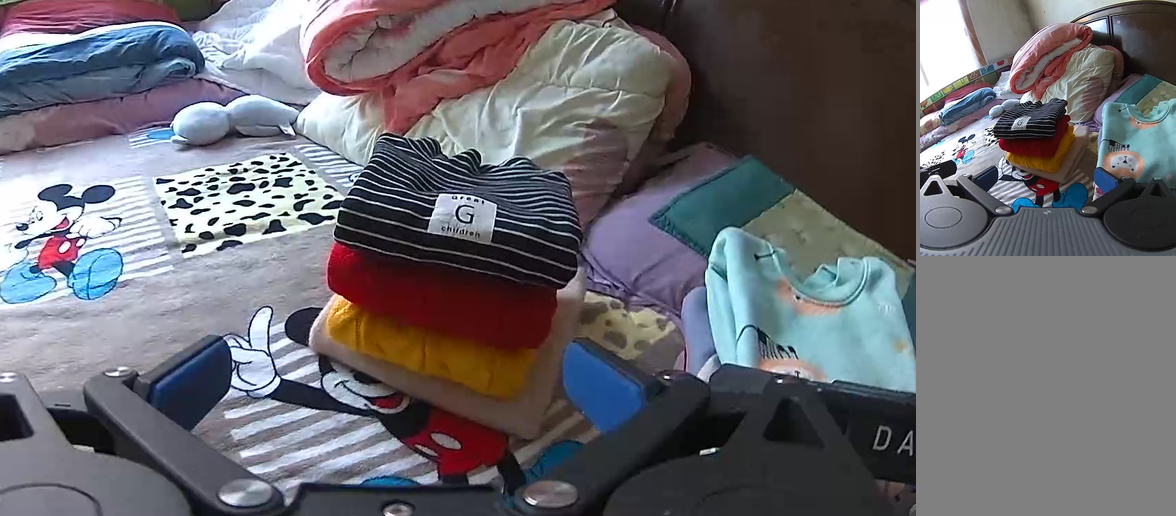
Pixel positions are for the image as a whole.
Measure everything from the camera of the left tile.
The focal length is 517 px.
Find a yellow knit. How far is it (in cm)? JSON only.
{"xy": [431, 352], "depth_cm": 42.1}
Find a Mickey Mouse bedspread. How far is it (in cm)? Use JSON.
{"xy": [71, 303], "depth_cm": 52.0}
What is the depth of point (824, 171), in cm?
62.2
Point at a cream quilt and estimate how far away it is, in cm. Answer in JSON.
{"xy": [535, 96], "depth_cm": 75.0}
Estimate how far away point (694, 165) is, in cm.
73.6
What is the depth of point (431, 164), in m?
0.483
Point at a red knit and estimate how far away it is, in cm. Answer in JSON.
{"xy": [438, 303], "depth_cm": 40.0}
